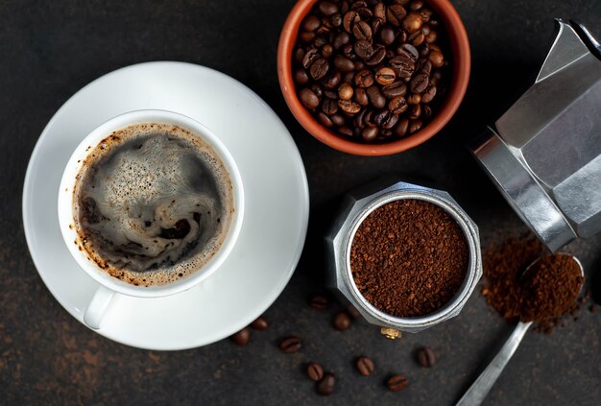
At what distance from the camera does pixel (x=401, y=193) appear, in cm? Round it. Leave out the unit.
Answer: 46
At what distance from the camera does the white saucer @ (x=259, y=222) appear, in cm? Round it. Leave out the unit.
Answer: 47
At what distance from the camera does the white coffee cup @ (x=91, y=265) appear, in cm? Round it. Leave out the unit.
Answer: 43
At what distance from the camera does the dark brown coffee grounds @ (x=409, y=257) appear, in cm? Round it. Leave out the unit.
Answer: 47
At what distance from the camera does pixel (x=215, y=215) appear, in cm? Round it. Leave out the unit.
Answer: 45
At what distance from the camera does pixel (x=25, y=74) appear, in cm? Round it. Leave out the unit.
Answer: 50
